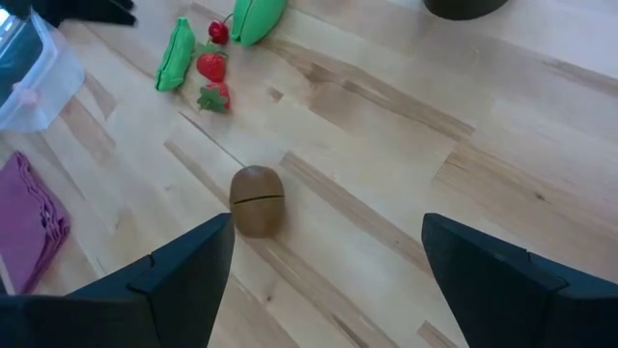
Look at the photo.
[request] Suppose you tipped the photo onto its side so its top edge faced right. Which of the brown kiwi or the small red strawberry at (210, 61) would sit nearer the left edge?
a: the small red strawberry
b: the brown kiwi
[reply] b: the brown kiwi
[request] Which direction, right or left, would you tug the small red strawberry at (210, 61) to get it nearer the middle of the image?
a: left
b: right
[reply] b: right
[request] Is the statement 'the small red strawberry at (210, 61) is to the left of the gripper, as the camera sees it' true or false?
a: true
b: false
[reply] a: true
